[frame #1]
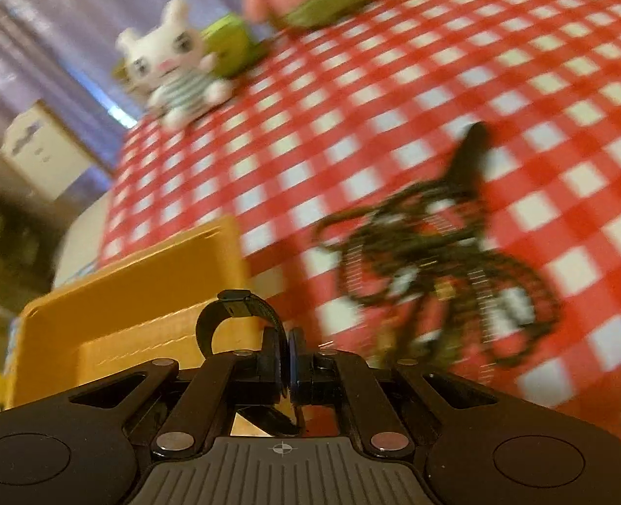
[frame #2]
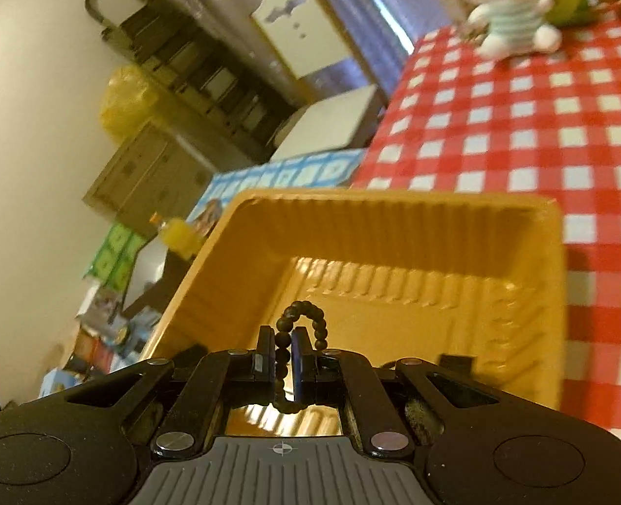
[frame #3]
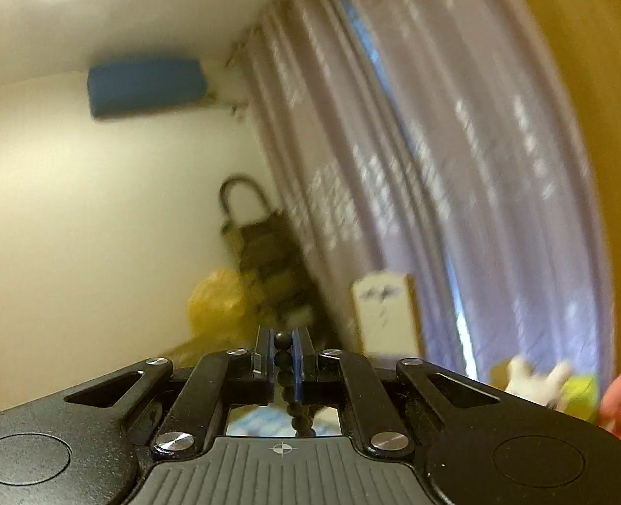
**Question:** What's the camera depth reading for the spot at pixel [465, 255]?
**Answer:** 5.1 ft

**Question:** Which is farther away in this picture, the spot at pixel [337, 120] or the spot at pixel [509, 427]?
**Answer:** the spot at pixel [337, 120]

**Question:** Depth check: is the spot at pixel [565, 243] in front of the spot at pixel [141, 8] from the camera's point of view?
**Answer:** yes

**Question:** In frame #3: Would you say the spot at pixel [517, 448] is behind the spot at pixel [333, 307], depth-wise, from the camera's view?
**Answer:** no

